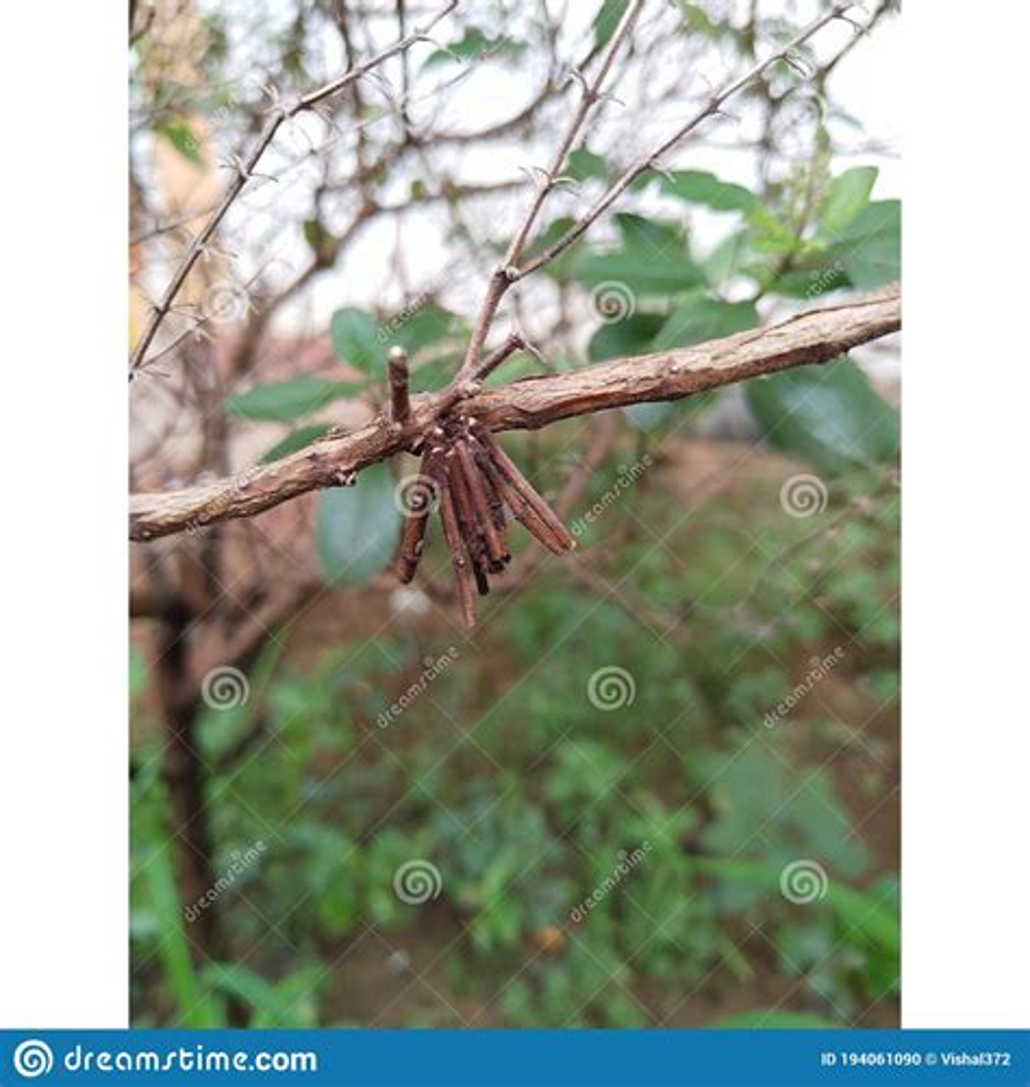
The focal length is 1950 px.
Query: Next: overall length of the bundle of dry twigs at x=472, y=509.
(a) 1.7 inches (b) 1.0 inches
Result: a
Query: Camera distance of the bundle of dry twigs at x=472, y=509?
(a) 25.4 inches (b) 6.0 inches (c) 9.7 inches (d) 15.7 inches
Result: d
